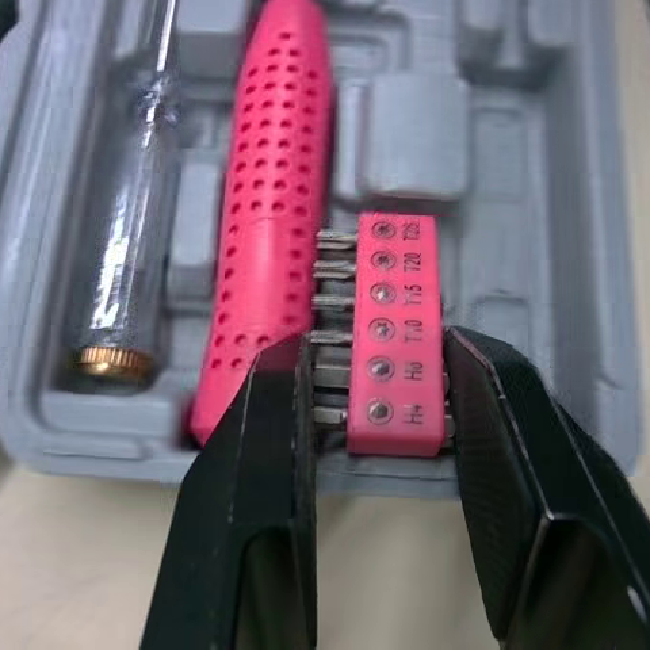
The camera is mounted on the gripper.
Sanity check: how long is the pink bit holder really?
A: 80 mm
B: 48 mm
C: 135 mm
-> B
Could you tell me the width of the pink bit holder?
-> 16 mm.
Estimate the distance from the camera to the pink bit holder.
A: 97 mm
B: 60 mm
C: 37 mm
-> A
